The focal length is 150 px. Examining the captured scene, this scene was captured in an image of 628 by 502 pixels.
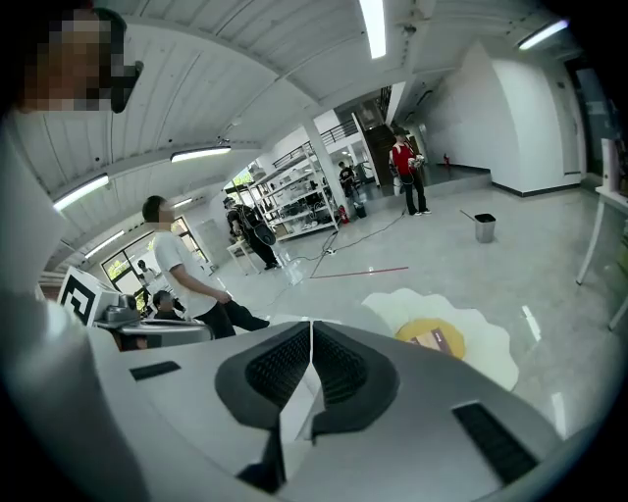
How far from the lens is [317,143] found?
2.988m

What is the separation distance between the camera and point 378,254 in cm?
189.8

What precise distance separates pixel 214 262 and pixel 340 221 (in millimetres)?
4875

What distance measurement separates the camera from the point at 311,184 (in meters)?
3.547

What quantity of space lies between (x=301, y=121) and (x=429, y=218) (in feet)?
11.056

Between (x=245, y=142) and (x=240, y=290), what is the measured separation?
3.546 metres

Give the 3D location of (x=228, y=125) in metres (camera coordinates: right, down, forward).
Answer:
(-1.597, -2.383, 2.108)

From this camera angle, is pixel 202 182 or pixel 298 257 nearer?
pixel 298 257

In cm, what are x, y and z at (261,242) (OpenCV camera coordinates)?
(-100.8, -19.7, 284.5)

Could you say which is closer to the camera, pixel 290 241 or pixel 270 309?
pixel 270 309

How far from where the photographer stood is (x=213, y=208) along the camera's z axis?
5262 mm

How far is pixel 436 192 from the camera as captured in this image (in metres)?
2.585

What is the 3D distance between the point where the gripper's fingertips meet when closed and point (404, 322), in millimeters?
909

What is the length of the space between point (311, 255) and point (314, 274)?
2.116 feet

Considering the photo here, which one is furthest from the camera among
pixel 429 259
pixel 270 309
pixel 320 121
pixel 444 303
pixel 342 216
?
pixel 320 121

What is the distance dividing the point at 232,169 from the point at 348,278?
5.057m

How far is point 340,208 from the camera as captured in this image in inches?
135.38

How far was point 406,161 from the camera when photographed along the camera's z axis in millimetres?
2004

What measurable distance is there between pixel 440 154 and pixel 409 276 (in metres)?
5.566

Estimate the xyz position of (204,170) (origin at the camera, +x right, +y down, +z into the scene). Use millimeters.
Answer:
(-2914, -2221, 3234)

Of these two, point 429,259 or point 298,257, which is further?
point 298,257

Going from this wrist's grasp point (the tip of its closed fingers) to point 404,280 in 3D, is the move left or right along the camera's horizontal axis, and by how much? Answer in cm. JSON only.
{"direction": "right", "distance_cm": 88.9}

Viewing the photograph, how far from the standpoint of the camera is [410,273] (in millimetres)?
1366

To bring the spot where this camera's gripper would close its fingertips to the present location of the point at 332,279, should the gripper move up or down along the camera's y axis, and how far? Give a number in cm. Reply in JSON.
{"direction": "down", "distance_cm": 28.5}

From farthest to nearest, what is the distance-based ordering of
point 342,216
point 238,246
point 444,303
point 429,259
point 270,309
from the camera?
point 342,216 → point 238,246 → point 270,309 → point 429,259 → point 444,303

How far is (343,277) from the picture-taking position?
1.785 metres

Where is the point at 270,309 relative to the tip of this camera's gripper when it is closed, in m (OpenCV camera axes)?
(-0.544, 0.673, 1.726)
